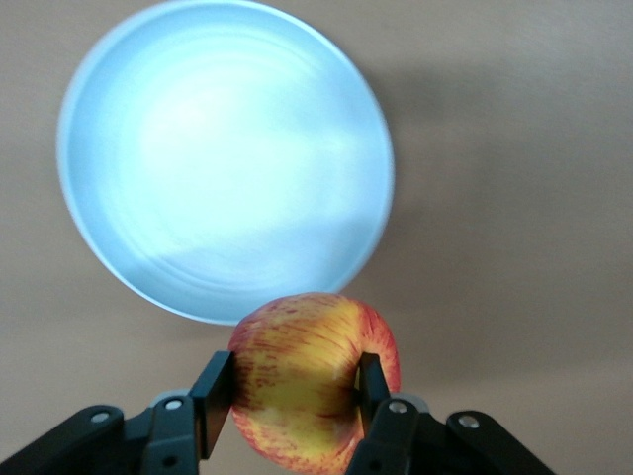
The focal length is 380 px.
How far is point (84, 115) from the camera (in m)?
0.224
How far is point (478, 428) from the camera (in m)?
0.103
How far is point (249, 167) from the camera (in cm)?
25.1
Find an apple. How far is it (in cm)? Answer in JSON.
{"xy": [298, 348], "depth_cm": 13.6}
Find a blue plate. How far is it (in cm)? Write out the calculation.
Pixel: (225, 157)
Edges: (68, 205), (378, 106)
Size in pixels = sqrt((378 - 68)^2 + (205 - 106)^2) = 325 px
Actual size: about 19.8 cm
Distance from the camera = focal length * actual size / size in pixels = 380 * 19.8 / 325 = 23.2 cm
